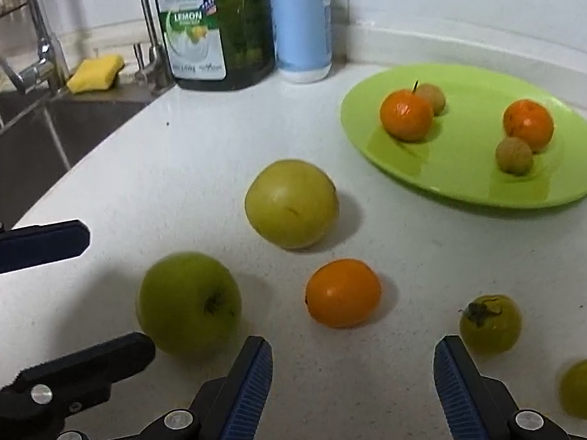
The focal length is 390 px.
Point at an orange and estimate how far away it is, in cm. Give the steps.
Position in the image: (345, 290)
Endpoints: (305, 293), (381, 293)
Span in the image = 381 - 305 = 76 px
Physical span: about 3.5 cm
Distance = focal length * physical span / span in the image = 390 * 3.5 / 76 = 18.0 cm
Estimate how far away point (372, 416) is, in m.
0.158
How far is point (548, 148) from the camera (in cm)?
28.9
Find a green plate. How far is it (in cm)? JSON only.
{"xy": [455, 161], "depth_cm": 27.9}
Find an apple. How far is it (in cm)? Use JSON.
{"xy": [189, 296], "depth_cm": 15.2}
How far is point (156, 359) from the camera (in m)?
0.174
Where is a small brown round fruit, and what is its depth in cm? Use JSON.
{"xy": [514, 156], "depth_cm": 25.5}
